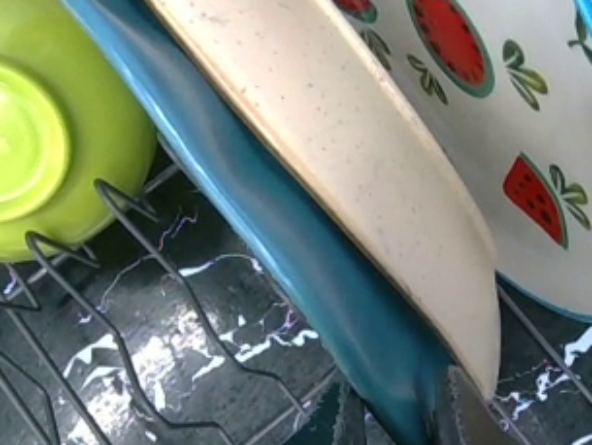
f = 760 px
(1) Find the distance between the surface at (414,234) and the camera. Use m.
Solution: 0.142 meters.
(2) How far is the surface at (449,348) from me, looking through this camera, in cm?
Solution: 14.2 centimeters.
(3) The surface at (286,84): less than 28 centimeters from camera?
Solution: Yes.
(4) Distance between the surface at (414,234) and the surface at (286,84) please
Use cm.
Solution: 3.6 centimeters.
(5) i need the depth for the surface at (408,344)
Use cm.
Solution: 13.7 centimeters.
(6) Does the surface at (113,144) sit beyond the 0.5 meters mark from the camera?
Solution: No.
